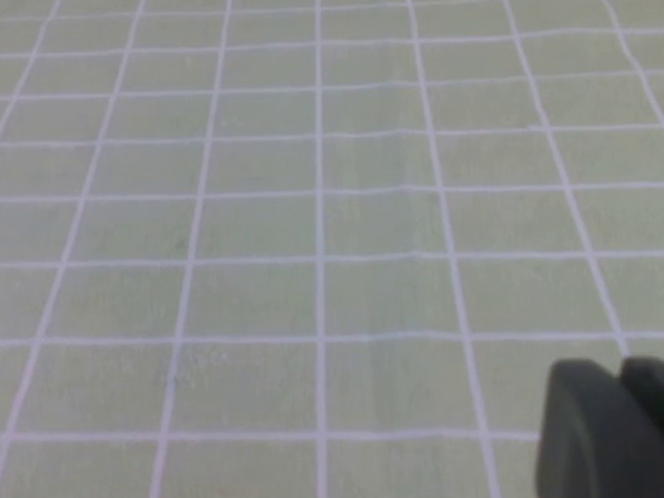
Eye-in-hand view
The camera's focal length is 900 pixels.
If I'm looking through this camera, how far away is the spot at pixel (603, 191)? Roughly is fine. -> about 38 centimeters
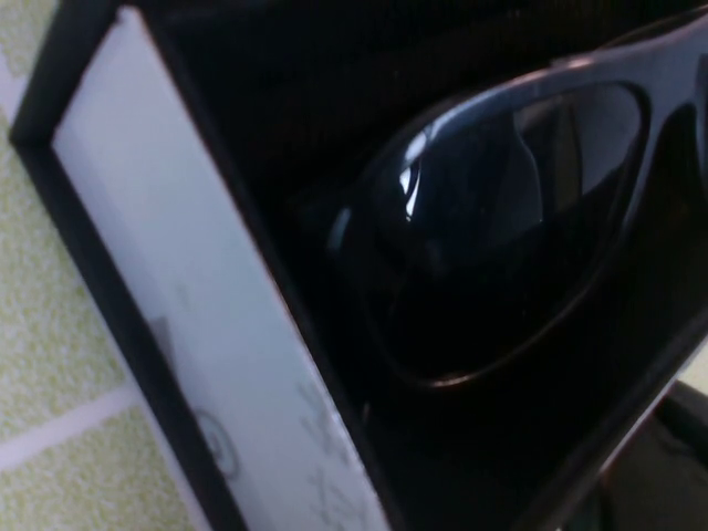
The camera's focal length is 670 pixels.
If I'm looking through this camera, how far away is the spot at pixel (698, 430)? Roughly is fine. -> about 9 centimeters
